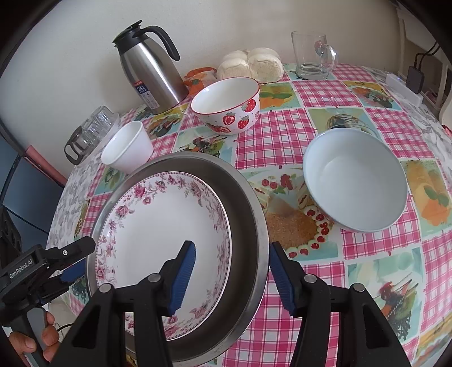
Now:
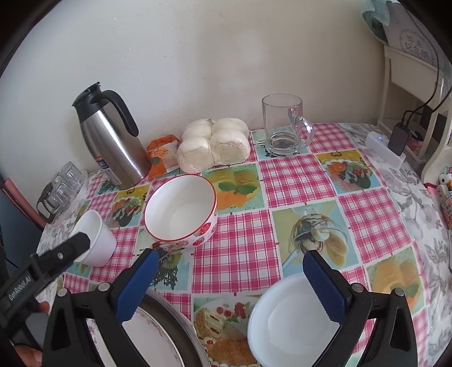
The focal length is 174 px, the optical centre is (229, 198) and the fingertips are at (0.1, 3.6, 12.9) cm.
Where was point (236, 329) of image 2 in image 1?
[282, 202]
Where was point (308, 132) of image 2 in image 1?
[333, 59]
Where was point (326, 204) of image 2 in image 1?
[355, 110]
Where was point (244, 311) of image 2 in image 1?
[290, 183]
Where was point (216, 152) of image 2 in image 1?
[254, 69]
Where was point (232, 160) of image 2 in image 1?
[268, 78]
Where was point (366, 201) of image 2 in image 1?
[389, 116]
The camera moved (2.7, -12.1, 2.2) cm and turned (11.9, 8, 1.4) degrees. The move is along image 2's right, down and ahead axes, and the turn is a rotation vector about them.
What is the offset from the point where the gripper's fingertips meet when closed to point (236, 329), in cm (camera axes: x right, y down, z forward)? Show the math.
In image 1: (282, 202)
Lens distortion: too large to triangulate
Estimated depth: about 17.1 cm
Right of the camera: about 0.8 cm
Down from the camera: about 16.3 cm
From the fingertips = (right, down, depth) - fingertips = (0.8, 16.3, 17.1) - (0.1, 3.6, 12.9) = (0.7, 12.7, 4.2) cm
Between the fingers? no
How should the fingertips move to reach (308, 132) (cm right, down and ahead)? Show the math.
In image 1: (333, 59)
Lens distortion: too large to triangulate
Estimated depth: about 26.3 cm
Right of the camera: about 13.6 cm
Down from the camera: about -11.5 cm
From the fingertips = (right, down, depth) - fingertips = (13.6, -11.5, 26.3) - (0.1, 3.6, 12.9) = (13.5, -15.1, 13.4) cm
Between the fingers? no
